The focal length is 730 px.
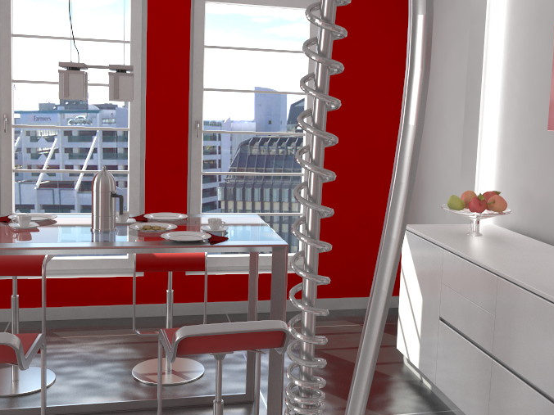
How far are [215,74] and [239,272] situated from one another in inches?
58.5

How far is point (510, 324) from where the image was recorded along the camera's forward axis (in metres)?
3.14

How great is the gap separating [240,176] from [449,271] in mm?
2176

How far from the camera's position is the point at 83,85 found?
3.09m

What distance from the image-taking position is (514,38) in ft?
14.4

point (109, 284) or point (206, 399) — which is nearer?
point (206, 399)

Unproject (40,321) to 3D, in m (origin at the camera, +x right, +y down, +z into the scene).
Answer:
(-1.65, 0.79, 5.23)

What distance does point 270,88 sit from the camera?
17.9ft

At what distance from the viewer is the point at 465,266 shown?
358 cm

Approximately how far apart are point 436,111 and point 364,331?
480cm

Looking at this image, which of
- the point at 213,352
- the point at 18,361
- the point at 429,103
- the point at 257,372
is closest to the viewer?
the point at 18,361

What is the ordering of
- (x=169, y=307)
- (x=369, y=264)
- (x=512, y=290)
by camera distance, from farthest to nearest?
1. (x=369, y=264)
2. (x=169, y=307)
3. (x=512, y=290)

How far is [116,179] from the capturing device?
5.33 m

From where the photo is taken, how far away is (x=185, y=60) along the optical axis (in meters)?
5.17

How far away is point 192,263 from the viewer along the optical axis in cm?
407

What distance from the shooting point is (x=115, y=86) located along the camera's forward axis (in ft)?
10.2

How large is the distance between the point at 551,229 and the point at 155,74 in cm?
286

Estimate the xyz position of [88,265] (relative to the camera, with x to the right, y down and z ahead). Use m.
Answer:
(-1.35, 0.42, 5.38)

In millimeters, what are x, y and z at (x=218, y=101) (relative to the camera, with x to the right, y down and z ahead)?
(-431, -788, 5387)

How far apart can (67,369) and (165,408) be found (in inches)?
32.7

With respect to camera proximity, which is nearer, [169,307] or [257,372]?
[257,372]

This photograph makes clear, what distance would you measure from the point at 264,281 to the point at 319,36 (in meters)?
5.03

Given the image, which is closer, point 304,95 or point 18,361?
point 18,361
